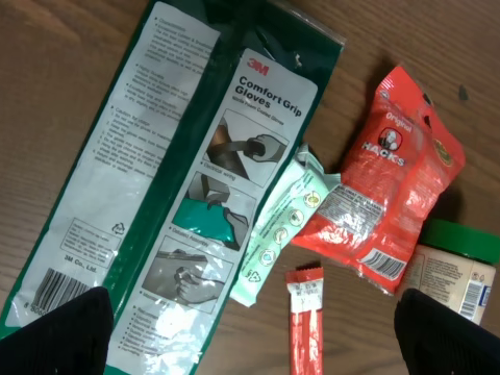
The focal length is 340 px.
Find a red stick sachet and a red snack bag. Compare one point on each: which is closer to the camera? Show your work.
Red stick sachet: at (303, 323), depth ≈ 29.0 cm
Red snack bag: at (390, 177), depth ≈ 26.2 cm
Depths: 26.2 < 29.0
Answer: red snack bag
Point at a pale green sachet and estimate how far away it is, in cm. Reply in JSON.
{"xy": [280, 223], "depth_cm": 25.4}
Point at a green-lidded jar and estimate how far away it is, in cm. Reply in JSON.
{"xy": [452, 272], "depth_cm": 26.4}
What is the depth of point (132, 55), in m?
0.231
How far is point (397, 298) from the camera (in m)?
0.308
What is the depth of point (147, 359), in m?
0.230
